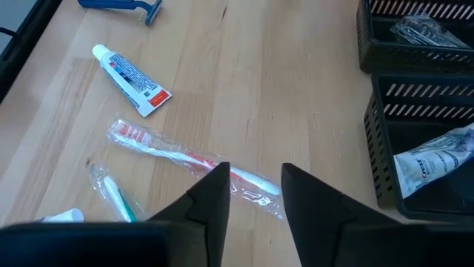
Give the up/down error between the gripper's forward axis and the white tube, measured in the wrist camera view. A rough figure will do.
up: 19 mm
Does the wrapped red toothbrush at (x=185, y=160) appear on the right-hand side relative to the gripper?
nope
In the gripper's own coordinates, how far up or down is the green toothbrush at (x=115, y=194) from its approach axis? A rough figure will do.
down: 63 mm
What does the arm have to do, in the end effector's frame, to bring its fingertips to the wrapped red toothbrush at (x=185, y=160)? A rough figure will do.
left: 55 mm; down: 42 mm; forward: 94 mm
